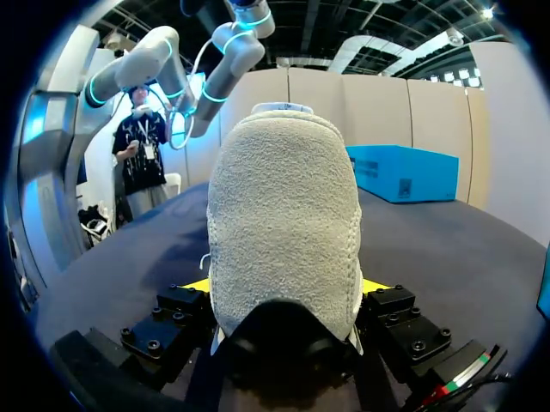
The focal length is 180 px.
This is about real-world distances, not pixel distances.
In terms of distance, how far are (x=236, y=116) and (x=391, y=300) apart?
2067mm

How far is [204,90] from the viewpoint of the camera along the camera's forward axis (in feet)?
1.523

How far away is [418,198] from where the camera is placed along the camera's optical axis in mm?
386

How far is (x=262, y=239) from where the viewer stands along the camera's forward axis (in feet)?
0.215

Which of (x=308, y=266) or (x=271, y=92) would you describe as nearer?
(x=308, y=266)

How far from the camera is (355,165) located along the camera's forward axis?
0.581 m

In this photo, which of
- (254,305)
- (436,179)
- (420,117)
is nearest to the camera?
(254,305)

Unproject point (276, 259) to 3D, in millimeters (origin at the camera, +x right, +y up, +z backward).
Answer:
(-4, -18, -64)

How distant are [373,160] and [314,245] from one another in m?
0.482

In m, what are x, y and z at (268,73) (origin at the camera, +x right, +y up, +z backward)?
(-0.203, 1.515, -1.558)

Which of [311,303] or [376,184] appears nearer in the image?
[311,303]

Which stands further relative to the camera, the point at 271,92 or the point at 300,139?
the point at 271,92

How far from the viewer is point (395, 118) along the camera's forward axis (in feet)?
5.199

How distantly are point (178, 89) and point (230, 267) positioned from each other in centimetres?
64.8

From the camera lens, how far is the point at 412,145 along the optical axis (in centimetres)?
163.8

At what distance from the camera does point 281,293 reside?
0.061m

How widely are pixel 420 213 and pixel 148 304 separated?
470 mm

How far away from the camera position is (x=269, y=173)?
68 mm

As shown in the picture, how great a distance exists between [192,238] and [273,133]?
239 millimetres

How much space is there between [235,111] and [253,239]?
2.058 m

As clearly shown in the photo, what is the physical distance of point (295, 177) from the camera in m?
0.068

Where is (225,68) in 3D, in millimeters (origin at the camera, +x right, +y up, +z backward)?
(-186, 432, -396)

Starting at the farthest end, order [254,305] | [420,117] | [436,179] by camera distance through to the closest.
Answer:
1. [420,117]
2. [436,179]
3. [254,305]
